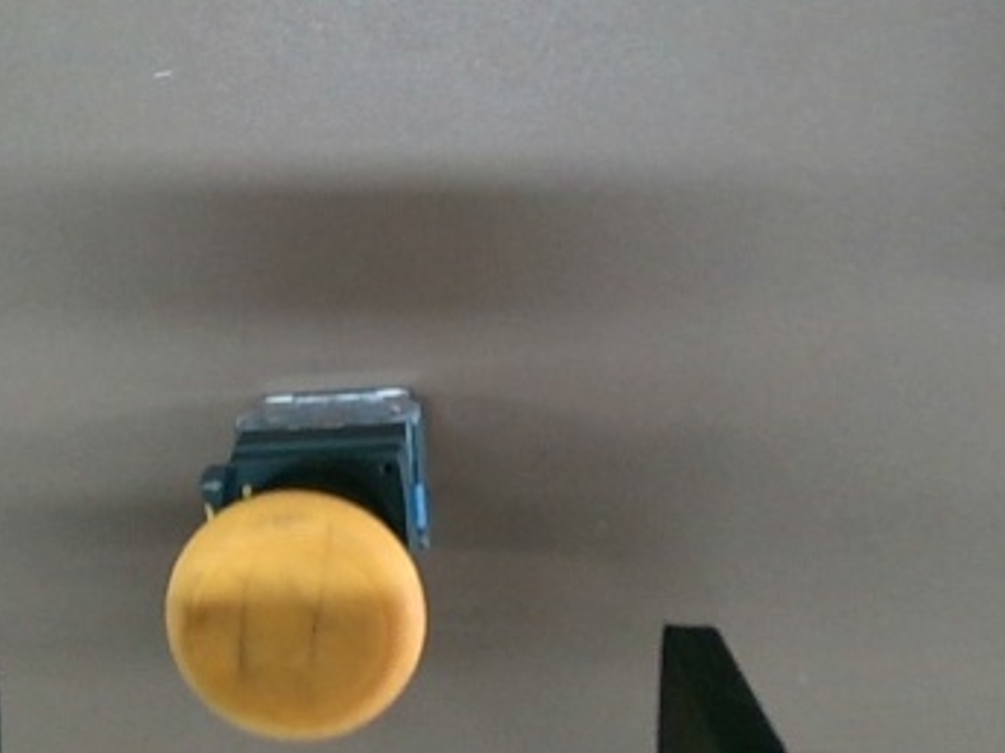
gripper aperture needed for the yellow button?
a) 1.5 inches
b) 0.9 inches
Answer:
a) 1.5 inches
